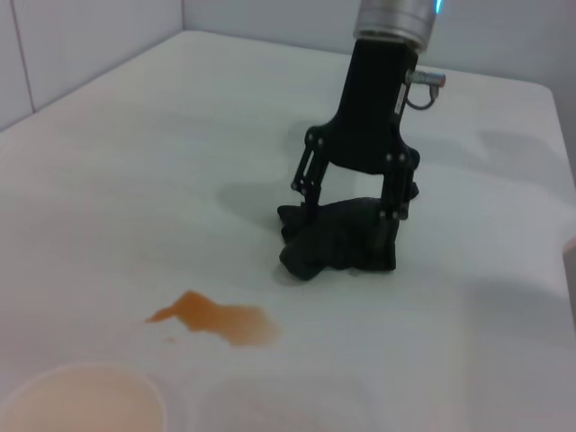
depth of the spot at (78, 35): 26.6 inches
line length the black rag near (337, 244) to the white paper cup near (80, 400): 9.5 inches
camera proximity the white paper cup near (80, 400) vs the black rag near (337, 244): the white paper cup
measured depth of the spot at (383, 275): 17.3 inches
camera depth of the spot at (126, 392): 9.5 inches
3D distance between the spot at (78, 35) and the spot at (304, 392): 21.2 inches
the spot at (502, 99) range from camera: 29.8 inches
